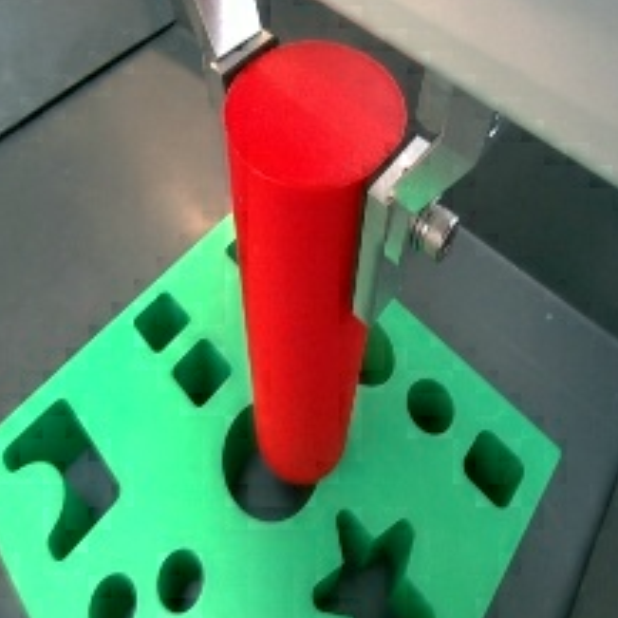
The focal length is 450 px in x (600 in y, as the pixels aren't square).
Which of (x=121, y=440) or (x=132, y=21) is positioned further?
(x=132, y=21)

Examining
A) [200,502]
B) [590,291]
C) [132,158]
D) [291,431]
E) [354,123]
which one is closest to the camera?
[354,123]

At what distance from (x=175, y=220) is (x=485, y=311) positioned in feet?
0.85

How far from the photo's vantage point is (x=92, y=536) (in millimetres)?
212

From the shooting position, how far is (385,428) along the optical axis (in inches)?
9.69

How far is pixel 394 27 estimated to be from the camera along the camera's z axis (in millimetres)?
85

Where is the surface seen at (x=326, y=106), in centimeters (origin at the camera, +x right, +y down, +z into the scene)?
(0.5, -4.1, 12.3)

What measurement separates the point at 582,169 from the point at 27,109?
48.5 cm

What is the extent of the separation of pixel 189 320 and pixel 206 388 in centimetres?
4.0

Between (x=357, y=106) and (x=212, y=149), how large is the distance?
0.32 meters

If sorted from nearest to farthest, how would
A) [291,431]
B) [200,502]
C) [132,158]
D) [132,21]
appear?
[291,431] → [200,502] → [132,158] → [132,21]

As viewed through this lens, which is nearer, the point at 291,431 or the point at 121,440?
the point at 291,431

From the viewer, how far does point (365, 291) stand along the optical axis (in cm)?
12.9

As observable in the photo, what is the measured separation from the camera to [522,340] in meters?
0.34

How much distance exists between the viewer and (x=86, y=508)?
0.25 metres

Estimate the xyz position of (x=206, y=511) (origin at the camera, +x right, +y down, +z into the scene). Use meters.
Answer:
(-0.052, 0.077, 0.221)

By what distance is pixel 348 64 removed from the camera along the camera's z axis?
130mm

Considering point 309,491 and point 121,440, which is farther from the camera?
point 309,491

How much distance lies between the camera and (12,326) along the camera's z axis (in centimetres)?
32.1

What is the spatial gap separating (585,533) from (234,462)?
8.48 inches

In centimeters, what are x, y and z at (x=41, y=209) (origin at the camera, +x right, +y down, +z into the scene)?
(-23.4, -6.6, 37.6)

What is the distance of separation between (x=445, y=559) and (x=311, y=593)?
0.07m

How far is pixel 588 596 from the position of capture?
246 millimetres
